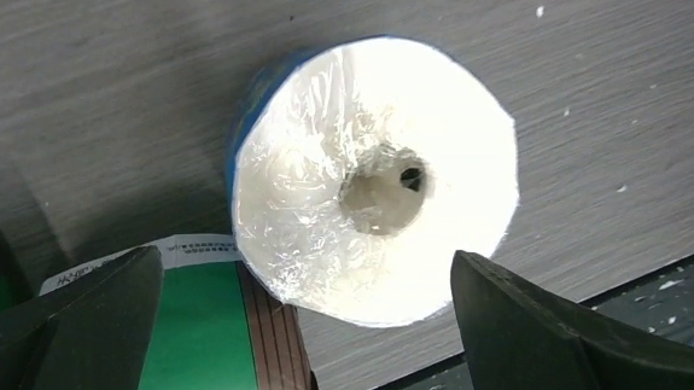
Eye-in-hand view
Determine whether the white roll is narrower than 0.3 m.
[A] No
[B] Yes
B
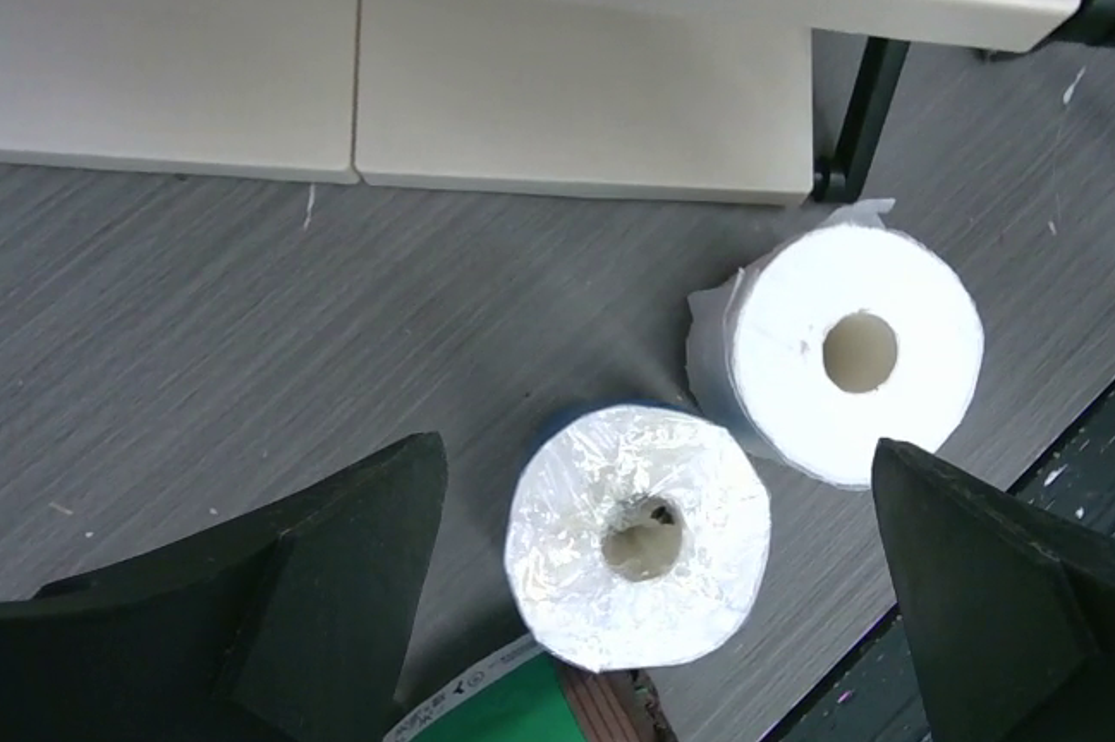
Determine whether the plain white paper towel roll at (636,550) is narrower than 0.2 m.
[A] Yes
[B] No
A
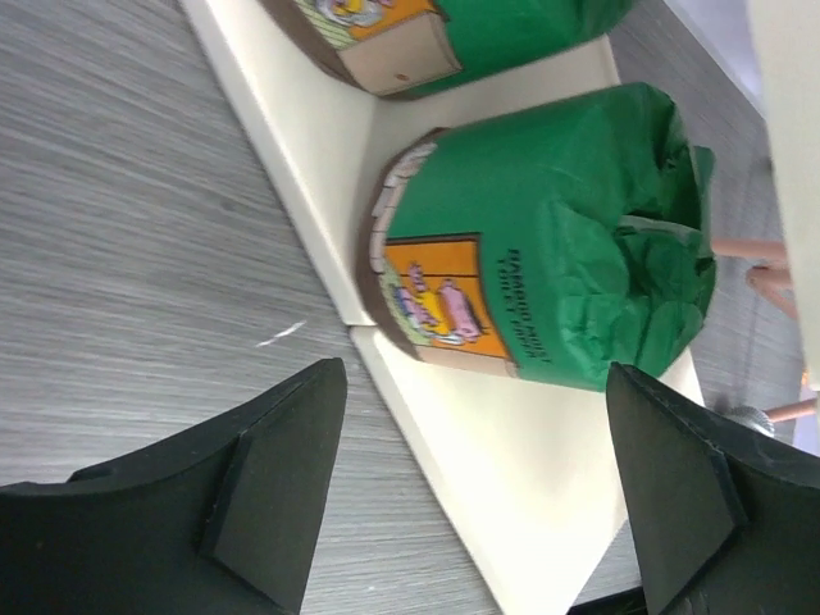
Determine whether the green-wrapped roll at (538,263) is narrower than 0.1 m.
[A] Yes
[B] No
B
